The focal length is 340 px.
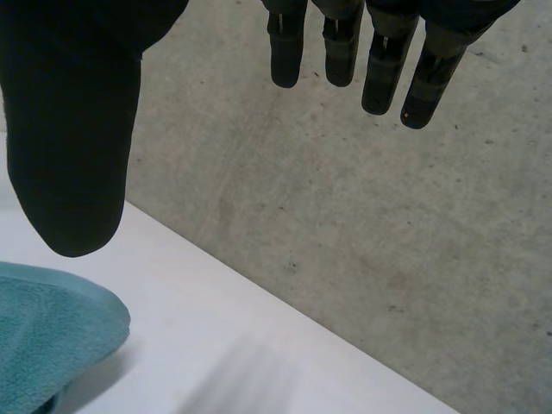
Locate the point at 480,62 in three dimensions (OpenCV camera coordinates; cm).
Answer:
(34.5, -23.5, 55.8)

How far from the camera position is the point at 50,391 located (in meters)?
0.271

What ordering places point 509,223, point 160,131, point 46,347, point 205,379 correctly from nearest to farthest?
point 46,347
point 205,379
point 509,223
point 160,131

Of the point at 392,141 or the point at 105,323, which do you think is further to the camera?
the point at 392,141

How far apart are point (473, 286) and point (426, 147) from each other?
258 mm

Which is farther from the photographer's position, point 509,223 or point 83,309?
point 509,223

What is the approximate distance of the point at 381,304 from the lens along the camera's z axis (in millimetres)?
644

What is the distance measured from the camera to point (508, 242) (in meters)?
0.571

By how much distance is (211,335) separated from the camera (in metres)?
0.499

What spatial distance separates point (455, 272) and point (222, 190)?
470 mm

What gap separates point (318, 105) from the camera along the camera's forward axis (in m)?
0.642

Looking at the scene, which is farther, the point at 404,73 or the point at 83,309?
the point at 404,73

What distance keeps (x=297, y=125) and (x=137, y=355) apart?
1.537 feet

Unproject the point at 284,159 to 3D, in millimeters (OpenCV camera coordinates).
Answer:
(22, -87, 672)

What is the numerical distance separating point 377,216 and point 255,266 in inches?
10.48

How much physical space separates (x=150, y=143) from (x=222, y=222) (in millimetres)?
242

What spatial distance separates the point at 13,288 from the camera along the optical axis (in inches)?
11.70

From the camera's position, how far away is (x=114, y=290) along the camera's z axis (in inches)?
19.29

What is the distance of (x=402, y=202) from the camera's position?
615mm

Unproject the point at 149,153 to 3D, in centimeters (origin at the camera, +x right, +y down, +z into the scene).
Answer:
(-27.6, -11.3, 76.0)

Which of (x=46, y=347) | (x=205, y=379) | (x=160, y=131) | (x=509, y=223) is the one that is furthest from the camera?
(x=160, y=131)

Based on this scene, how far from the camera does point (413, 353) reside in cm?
63.5

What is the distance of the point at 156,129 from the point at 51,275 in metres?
0.500
